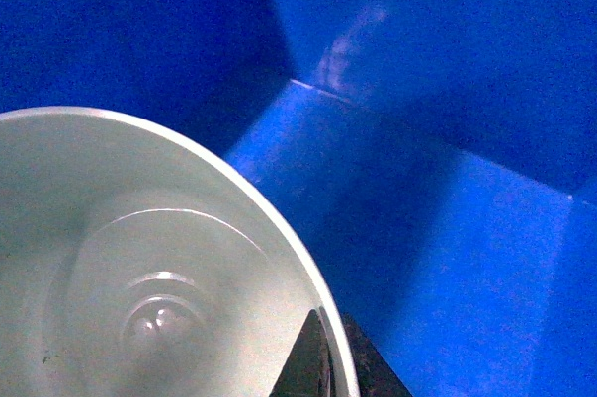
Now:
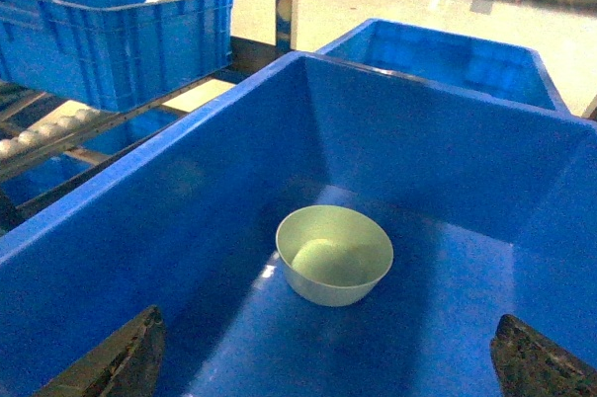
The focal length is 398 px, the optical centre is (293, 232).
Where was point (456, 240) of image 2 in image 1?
[477, 186]
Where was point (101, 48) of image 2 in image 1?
out of view
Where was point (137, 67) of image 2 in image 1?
out of view
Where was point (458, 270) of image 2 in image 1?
[468, 241]
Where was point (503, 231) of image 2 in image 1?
[562, 175]
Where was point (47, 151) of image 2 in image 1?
out of view
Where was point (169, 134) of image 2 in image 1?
out of view
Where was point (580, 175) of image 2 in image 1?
out of view
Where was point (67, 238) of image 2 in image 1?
out of view
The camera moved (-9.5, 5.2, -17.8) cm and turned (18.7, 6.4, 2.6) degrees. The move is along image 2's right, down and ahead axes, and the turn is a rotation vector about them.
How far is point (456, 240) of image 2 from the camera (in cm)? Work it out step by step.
In image 1: (477, 186)
Lens distortion: small
Corrected for the turn = (477, 186) rotated by (-18.7, -6.4, -2.6) degrees = (428, 309)
Parallax in y = 309 - 240 = 69 px
Pixels from centre = 309 - 232 = 77 px
Depth = (focal length * move down - pixels from centre * move ahead) / parallax = (398 * 5.2 - 77 * (-17.8)) / 69 = (2069.6 - (-1370.6)) / 69 = 3440.2 / 69 = 49.9 cm
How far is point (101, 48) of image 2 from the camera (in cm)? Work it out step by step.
In image 1: out of view, so can't triangulate
Estimated depth ~ 61.5 cm
